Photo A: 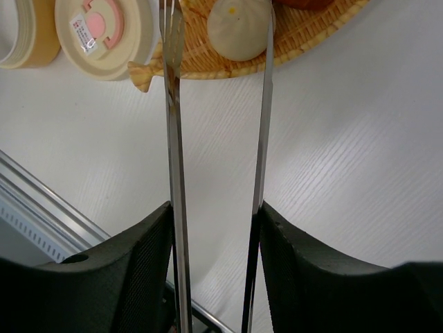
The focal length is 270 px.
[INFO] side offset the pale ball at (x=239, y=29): Right 1.8 cm.
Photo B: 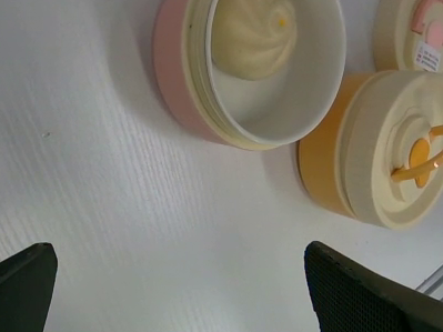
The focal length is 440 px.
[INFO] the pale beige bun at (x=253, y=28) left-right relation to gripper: Right.
